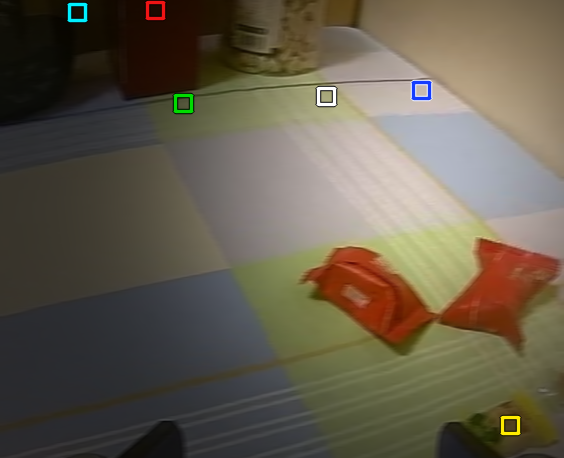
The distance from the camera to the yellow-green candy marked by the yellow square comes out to 225mm.
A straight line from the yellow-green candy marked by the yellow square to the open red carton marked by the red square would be 387mm long.
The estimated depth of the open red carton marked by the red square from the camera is 423mm.
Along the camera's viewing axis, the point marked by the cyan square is 510mm out.
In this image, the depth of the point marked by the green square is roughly 465mm.
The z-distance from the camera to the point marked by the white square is 493mm.
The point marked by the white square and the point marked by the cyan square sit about 264mm from each other.
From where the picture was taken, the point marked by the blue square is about 526mm away.
